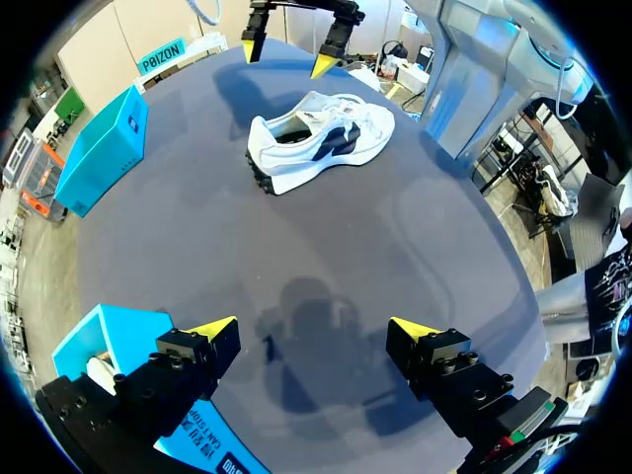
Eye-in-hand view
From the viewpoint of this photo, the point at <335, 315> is 27 centimetres away.
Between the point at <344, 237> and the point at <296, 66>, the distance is 61 centimetres.
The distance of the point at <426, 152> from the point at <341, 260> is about 31 centimetres.
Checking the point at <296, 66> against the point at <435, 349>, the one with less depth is the point at <435, 349>.
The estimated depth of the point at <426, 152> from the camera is 37 centimetres.
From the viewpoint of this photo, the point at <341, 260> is 30 centimetres away.
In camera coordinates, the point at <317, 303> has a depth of 28 centimetres.
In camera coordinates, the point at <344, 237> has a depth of 31 centimetres.
